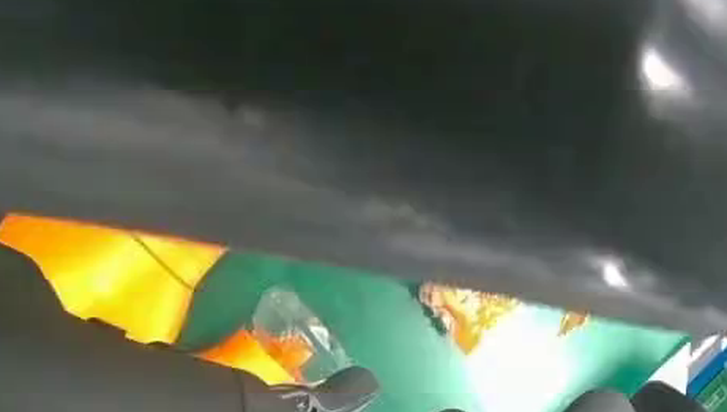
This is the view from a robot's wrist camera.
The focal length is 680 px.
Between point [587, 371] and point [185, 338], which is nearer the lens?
point [185, 338]
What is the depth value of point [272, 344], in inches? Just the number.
13.4
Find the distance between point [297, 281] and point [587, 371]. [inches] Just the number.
16.5
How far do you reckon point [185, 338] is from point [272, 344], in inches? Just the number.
1.8
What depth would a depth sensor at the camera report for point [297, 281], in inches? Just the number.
15.0
